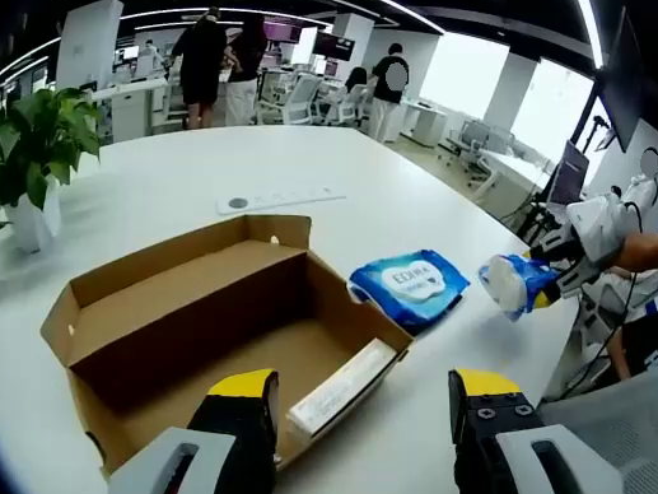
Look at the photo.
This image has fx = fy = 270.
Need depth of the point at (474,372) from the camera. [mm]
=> 94 millimeters.
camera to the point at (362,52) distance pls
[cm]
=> 544.0 centimeters.
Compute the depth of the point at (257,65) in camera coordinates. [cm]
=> 225.8 centimeters.
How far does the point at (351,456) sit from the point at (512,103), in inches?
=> 209.7 inches.
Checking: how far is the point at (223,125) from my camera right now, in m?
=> 2.561 meters.
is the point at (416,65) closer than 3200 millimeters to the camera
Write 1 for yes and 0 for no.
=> 0
